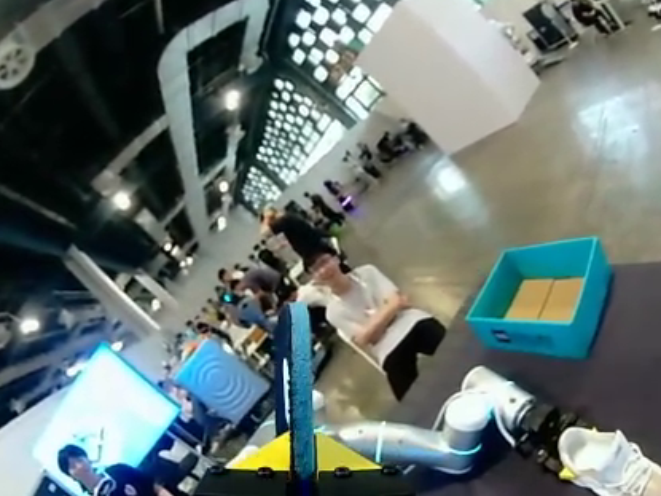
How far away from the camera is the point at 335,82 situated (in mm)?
7068

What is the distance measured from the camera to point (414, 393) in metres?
1.051

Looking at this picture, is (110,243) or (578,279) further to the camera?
(110,243)

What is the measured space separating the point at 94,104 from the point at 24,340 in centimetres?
452.2

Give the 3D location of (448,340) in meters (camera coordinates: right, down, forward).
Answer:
(0.435, 0.322, 1.138)

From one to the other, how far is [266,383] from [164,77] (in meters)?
5.074

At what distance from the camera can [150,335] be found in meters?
5.648

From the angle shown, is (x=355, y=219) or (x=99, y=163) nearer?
(x=99, y=163)

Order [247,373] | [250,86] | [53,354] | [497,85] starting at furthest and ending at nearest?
[250,86], [53,354], [497,85], [247,373]

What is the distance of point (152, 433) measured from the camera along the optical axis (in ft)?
5.234

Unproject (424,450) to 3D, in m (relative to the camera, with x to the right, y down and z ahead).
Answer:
(0.219, 0.436, 0.625)

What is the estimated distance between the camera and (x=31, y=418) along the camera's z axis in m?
2.299

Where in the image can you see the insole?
(297, 383)

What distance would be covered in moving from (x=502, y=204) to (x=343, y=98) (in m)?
5.171

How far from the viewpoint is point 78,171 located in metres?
4.328

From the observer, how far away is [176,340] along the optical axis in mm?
5738

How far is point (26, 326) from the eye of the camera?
422.9cm

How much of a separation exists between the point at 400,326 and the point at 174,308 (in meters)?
6.268
